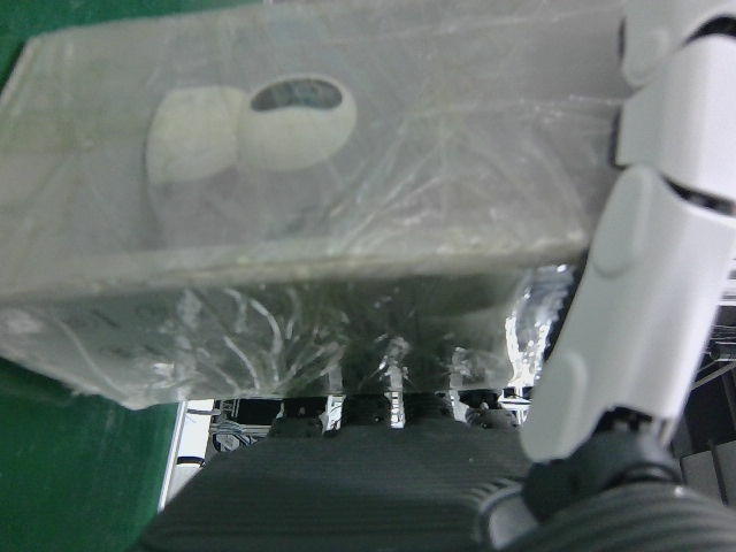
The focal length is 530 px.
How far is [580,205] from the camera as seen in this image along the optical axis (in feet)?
0.29

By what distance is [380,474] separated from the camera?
0.293ft

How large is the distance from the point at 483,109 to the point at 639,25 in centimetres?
3.1

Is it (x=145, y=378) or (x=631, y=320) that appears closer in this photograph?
(x=631, y=320)

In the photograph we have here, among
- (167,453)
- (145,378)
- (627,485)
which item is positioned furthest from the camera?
(167,453)

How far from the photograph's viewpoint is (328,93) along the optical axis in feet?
0.38

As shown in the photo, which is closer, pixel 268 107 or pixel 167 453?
pixel 268 107

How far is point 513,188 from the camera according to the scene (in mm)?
93

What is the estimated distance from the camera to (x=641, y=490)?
2.49 inches

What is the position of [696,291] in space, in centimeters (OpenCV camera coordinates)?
(4.3, 0.2, 6.9)

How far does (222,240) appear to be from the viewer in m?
0.10

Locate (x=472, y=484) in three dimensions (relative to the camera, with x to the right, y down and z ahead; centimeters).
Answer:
(1.6, 3.3, 8.5)

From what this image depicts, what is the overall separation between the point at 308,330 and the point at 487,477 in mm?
48

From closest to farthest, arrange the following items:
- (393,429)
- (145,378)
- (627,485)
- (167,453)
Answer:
(627,485) < (393,429) < (145,378) < (167,453)

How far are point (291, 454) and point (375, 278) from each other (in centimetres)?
3.5

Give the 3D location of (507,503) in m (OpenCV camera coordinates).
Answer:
(0.020, 0.033, 0.078)

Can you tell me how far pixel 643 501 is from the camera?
0.203 feet

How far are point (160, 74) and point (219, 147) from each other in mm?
37

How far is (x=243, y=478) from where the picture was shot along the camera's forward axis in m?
0.09

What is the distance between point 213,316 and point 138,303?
0.047 ft

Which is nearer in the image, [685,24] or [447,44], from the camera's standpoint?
[685,24]

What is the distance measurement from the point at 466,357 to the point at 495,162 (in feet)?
0.17

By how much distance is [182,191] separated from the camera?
10.8 cm
